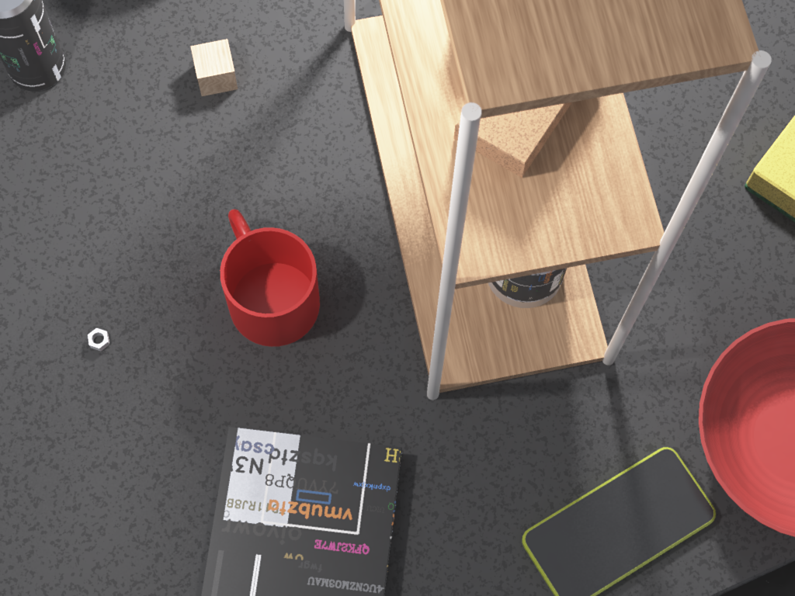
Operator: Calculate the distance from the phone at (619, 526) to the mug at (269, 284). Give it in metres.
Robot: 0.360 metres
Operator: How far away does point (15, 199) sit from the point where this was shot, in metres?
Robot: 1.268 metres
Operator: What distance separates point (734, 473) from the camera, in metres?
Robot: 1.177 metres
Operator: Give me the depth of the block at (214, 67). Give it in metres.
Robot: 1.278 metres
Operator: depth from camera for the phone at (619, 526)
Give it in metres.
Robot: 1.168 metres
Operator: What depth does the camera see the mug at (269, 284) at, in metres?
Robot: 1.240 metres
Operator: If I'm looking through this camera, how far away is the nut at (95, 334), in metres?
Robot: 1.220 metres
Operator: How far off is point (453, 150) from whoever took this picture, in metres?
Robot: 1.000 metres
